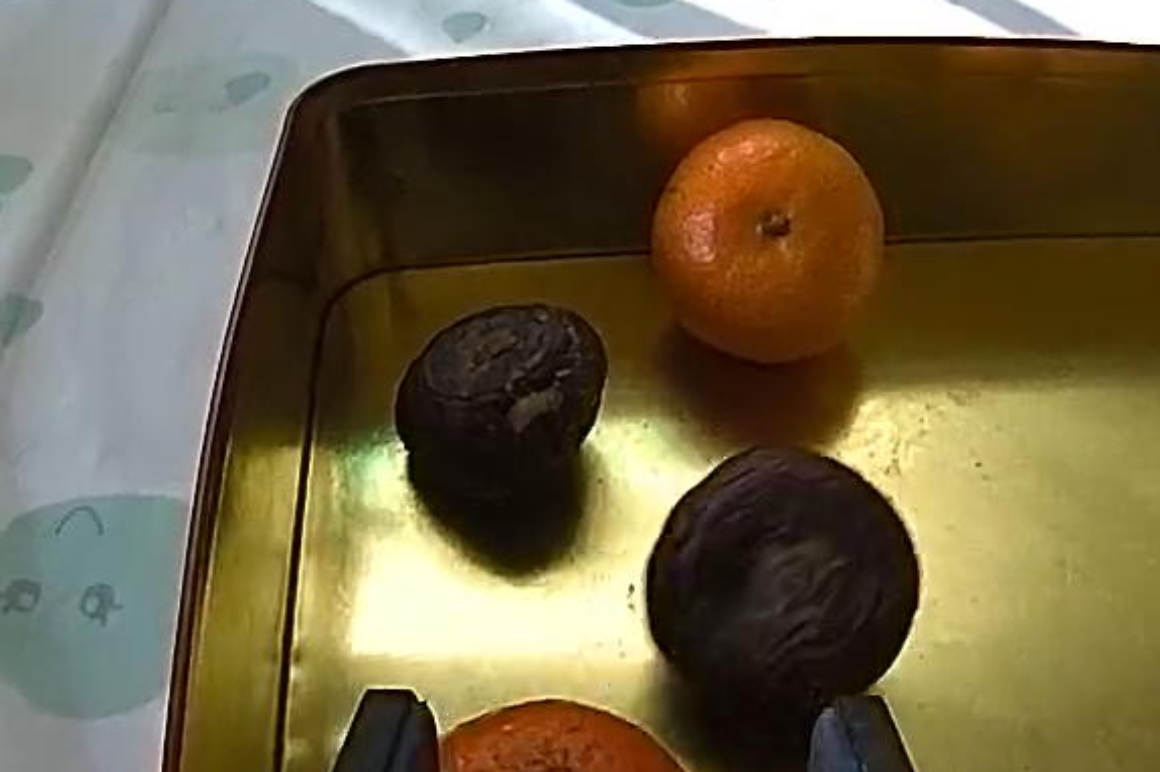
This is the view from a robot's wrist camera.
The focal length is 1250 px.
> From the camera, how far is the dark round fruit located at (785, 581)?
About 16.4 cm
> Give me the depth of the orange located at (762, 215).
About 20.5 cm
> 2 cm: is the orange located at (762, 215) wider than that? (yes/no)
Yes
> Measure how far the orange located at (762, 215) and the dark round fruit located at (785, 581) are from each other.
About 6.9 cm
